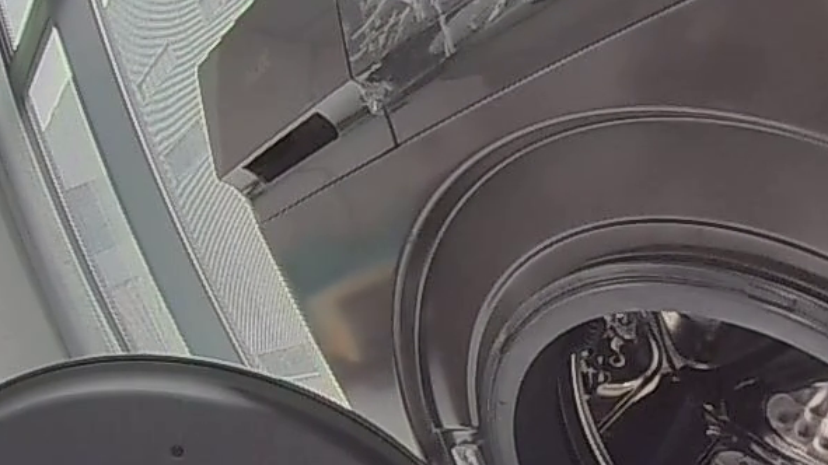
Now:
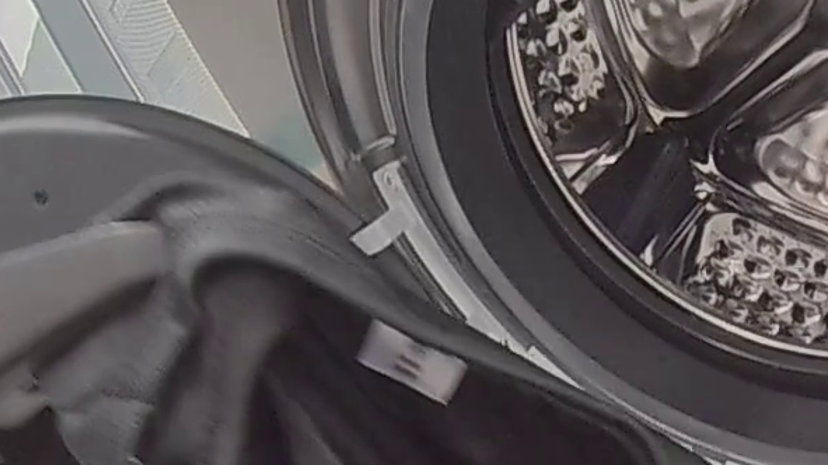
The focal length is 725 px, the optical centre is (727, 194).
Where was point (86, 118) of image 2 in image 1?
[216, 387]
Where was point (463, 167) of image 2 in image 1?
[530, 462]
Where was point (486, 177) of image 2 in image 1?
out of view
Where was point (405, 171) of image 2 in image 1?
[481, 453]
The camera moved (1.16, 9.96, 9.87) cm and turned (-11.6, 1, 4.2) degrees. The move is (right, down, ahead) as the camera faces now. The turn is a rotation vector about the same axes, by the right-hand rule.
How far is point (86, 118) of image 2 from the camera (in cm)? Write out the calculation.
Same point in image 1: (216, 387)
Lens distortion: too large to triangulate
Estimated depth ≈ 28.0 cm
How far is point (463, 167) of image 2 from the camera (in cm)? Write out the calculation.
Same point in image 1: (530, 462)
Lens distortion: too large to triangulate
Estimated depth ≈ 34.7 cm
